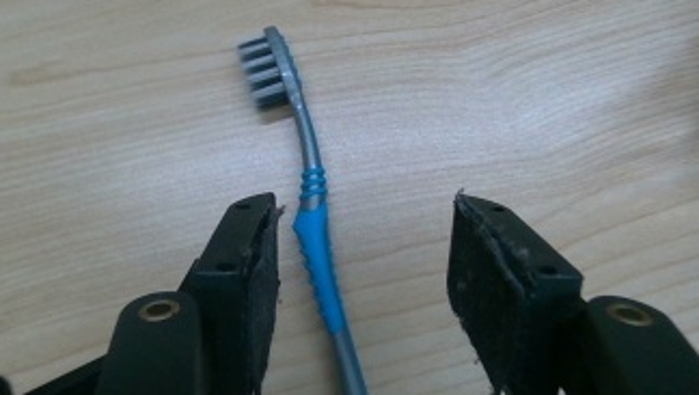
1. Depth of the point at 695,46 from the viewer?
17.4 centimeters
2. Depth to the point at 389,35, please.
17.3 centimeters
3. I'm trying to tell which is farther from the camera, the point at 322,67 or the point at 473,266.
the point at 322,67
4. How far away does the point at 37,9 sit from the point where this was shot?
17.4 centimeters
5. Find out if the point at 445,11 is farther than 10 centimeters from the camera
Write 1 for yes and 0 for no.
1
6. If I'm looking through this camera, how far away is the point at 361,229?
15.3 centimeters
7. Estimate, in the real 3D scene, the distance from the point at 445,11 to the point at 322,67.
5.1 centimeters
